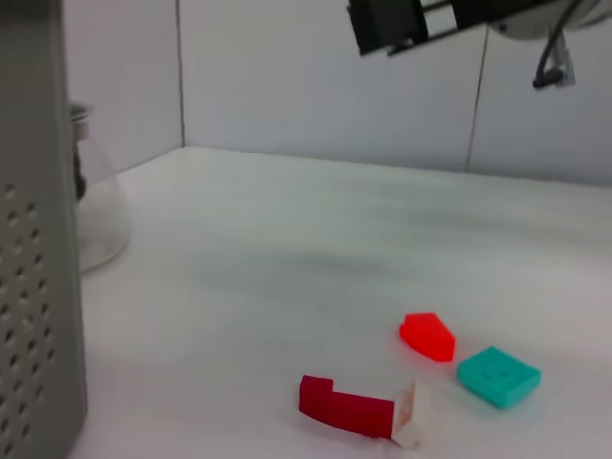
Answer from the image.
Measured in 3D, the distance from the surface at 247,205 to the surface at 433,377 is 32.1 centimeters.
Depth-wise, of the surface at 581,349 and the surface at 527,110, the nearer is the surface at 581,349.
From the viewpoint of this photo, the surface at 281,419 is 29.1 centimeters away.
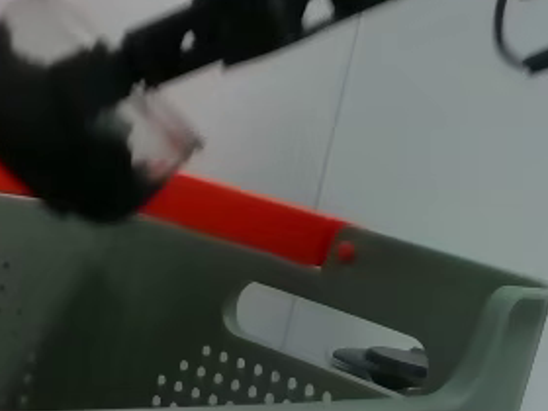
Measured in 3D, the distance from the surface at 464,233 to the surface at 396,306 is 33.4 centimeters.
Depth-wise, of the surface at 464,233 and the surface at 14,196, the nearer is the surface at 14,196.
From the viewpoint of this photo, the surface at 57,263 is 55.4 centimeters away.
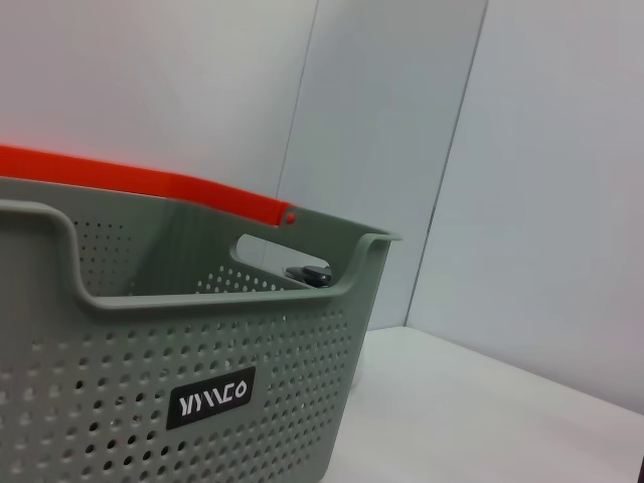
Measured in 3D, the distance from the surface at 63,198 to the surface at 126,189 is 5.7 centimeters.
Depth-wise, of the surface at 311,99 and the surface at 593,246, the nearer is the surface at 311,99.
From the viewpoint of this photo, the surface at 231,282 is 55.7 centimeters away.
